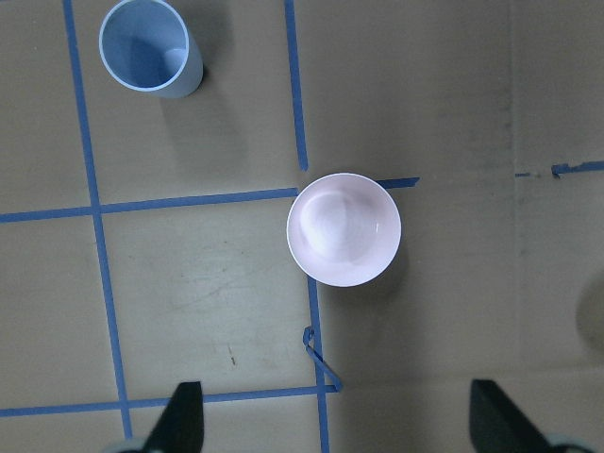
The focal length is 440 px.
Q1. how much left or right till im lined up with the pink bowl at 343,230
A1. right by 31 millimeters

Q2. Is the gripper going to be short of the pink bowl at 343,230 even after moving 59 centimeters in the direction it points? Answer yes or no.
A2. no

